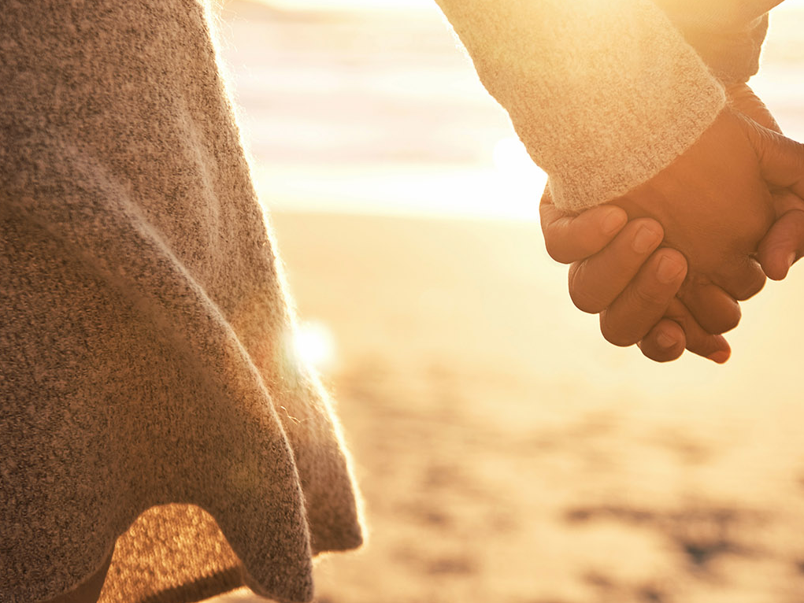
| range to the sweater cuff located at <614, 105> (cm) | 70.8 |
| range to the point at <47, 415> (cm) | 54.0 |
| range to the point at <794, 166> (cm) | 83.6 |
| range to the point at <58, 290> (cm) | 54.2 |
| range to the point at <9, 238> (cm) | 52.9 |
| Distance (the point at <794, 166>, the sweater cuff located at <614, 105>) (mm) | 177 |
